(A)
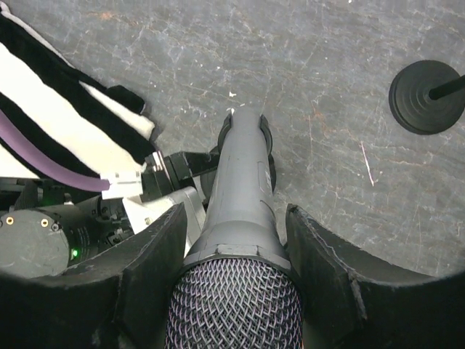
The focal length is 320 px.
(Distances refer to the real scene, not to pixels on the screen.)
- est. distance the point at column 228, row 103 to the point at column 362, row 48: 0.22 metres.
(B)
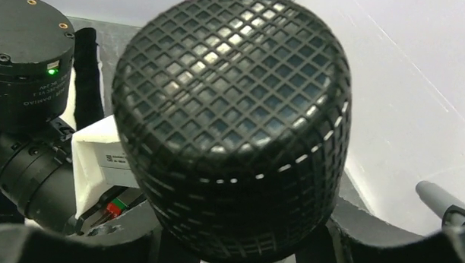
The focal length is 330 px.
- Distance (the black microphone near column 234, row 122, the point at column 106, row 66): 0.60 metres.
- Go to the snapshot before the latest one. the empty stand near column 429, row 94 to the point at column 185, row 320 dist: 0.49 metres.
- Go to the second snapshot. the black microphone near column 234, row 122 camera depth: 0.06 metres.
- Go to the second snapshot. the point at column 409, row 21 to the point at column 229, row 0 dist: 0.64 metres.
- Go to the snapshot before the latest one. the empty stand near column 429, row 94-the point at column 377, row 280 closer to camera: The point at column 377, row 280.
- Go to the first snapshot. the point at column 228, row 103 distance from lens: 0.48 metres.
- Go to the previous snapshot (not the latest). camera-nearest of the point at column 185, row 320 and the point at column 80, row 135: The point at column 185, row 320.
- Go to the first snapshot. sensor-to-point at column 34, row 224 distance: 0.20 metres.
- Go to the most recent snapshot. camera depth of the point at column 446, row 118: 0.54 metres.
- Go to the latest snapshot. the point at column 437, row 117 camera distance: 0.55 metres.
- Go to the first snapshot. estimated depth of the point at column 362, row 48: 0.47 metres.
